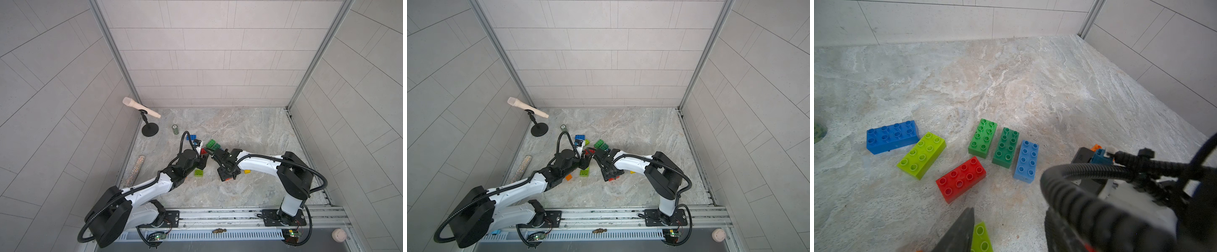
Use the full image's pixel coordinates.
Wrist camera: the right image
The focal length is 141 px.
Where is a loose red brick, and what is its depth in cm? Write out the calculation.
Pixel: (960, 178)
Edges: (954, 169), (968, 189)
Size in pixels = √((968 − 954)² + (189 − 169)²) = 24 px
Actual size ≈ 3.3 cm
Depth = focal length × actual size / size in pixels = 141 × 3.3 / 24 = 19.4 cm
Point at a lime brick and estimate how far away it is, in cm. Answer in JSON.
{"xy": [981, 238], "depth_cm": 16.5}
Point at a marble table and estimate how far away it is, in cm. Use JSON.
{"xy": [1010, 76], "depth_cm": 37.7}
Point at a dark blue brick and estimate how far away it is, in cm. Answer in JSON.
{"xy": [891, 136], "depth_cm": 21.1}
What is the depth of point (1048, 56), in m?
0.480
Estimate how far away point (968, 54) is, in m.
0.399
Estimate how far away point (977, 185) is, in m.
0.214
